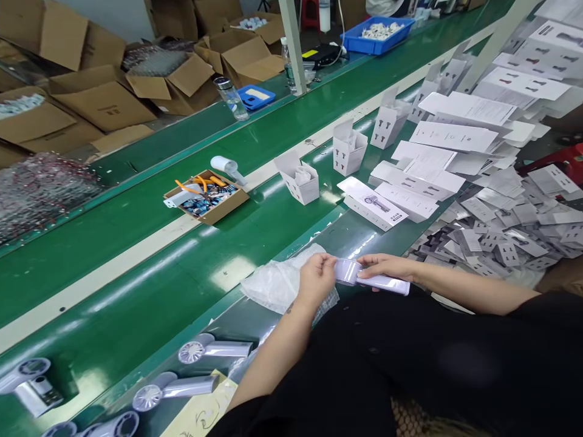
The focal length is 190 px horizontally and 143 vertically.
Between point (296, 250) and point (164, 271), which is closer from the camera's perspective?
point (296, 250)

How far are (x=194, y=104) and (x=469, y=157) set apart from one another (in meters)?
2.496

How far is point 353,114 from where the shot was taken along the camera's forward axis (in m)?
0.845

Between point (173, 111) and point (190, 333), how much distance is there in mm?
2766

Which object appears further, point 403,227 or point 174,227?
point 174,227

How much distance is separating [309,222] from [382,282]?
37.7 cm

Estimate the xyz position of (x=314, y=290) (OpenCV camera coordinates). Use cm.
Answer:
(4.1, 16.5, 32.5)

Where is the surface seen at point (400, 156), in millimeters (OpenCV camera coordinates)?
(334, -256, 538)

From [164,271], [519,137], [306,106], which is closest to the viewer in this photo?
[519,137]

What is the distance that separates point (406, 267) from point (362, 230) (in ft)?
0.929

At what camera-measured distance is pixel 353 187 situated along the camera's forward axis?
0.589m

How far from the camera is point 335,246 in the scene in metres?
0.599

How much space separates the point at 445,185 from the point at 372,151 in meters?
0.444

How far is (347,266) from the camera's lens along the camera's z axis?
0.395 m

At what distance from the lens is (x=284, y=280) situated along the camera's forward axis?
20.30 inches

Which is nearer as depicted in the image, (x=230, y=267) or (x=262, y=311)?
(x=262, y=311)

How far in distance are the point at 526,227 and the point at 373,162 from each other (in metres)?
1.394

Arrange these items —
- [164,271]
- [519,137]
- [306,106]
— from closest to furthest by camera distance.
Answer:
[519,137] < [164,271] < [306,106]

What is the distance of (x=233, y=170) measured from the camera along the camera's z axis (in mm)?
681

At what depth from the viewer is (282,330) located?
30.3 centimetres

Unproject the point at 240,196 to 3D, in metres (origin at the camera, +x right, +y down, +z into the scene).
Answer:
(-0.169, -0.099, 0.691)

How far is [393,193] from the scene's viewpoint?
22.21 inches

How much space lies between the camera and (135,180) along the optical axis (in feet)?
2.887
